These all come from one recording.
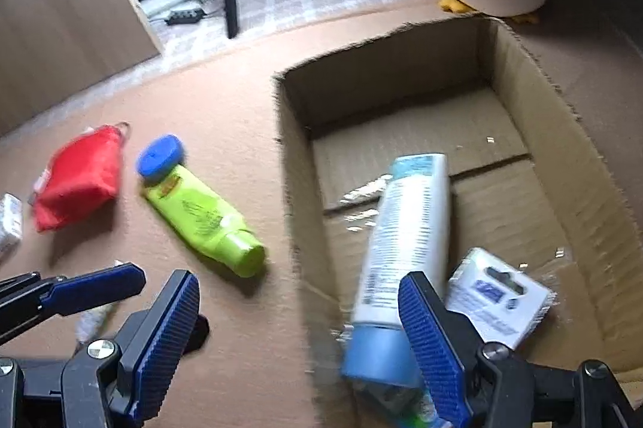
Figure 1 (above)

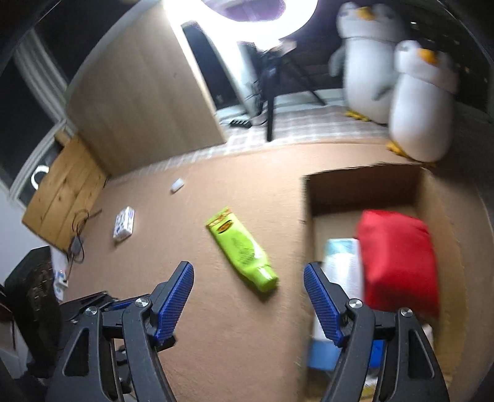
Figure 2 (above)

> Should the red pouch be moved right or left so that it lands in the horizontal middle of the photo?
left
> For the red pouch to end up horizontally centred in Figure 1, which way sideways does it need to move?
right
